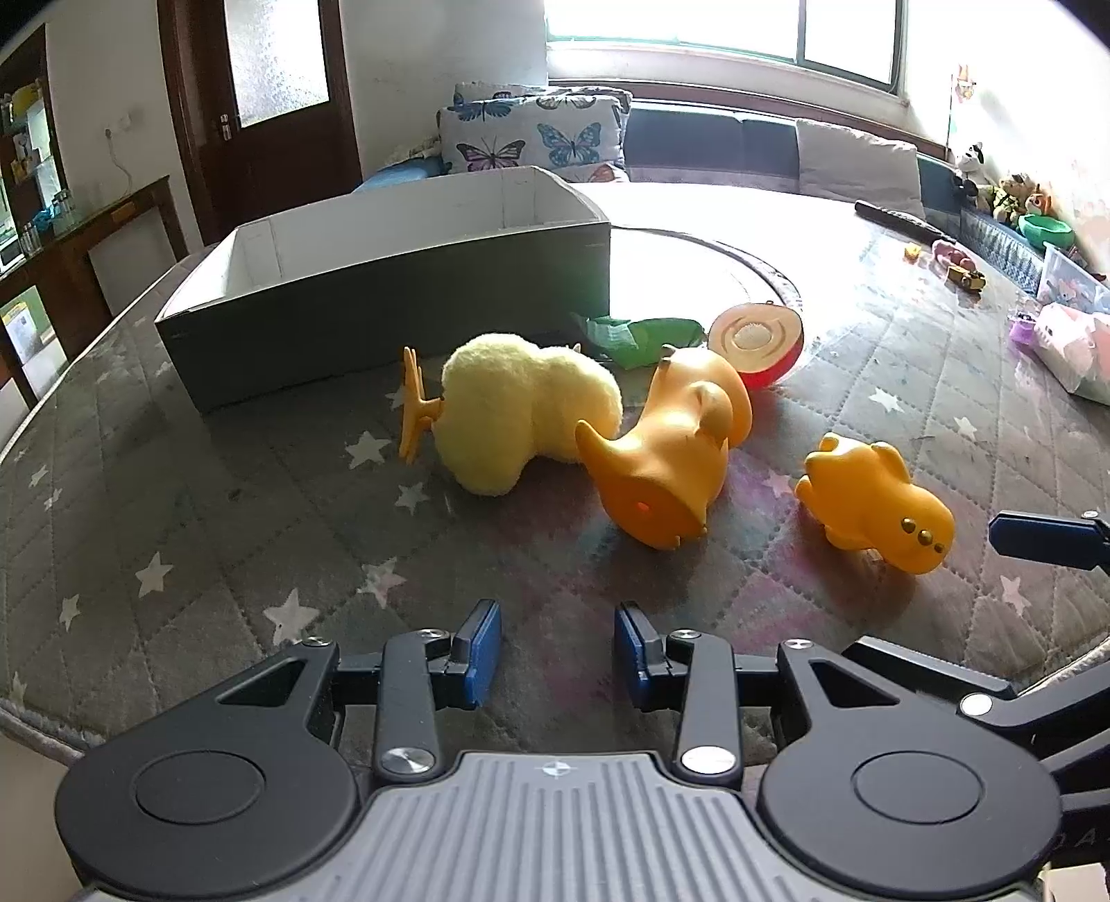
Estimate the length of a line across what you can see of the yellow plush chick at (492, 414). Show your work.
Physical span ~ 8.6 cm
Edge pixels: (404, 411), (620, 419)
Apparent span = sqrt((620 - 404)**2 + (419 - 411)**2) = 216 px
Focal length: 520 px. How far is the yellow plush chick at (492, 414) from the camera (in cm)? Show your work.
Distance from the camera = focal length * physical span / apparent span = 520 * 8.6 / 216 = 20.7 cm
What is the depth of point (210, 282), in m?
0.289
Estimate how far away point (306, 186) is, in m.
1.797
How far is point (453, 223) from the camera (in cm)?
40.1
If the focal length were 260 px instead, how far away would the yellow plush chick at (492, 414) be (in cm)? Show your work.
Distance from the camera = focal length * physical span / apparent span = 260 * 8.6 / 216 = 10.4 cm
